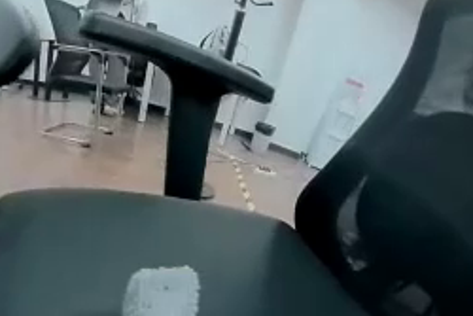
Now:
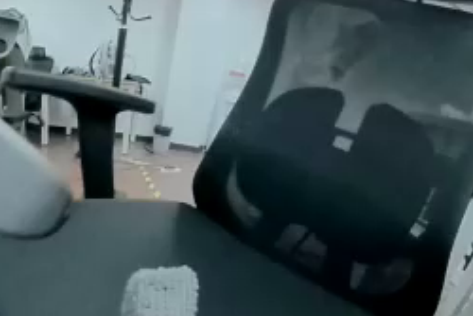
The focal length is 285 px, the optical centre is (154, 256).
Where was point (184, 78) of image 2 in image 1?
[297, 78]
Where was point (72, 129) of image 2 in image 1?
[169, 108]
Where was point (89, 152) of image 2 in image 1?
[179, 133]
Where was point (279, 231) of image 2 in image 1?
[389, 288]
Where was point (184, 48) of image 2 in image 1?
[301, 46]
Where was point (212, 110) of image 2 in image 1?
[321, 118]
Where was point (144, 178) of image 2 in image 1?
[237, 178]
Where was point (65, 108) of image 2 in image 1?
[166, 84]
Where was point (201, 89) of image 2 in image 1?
[312, 93]
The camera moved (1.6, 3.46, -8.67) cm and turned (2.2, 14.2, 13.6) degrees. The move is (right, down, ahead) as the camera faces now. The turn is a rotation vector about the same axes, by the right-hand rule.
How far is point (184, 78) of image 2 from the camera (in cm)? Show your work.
Match in image 1: (297, 78)
Lens distortion: too large to triangulate
Depth by eye ≈ 311.7 cm
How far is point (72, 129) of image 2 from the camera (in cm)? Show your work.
Match in image 1: (169, 108)
Lens distortion: too large to triangulate
Depth by eye ≈ 353.3 cm
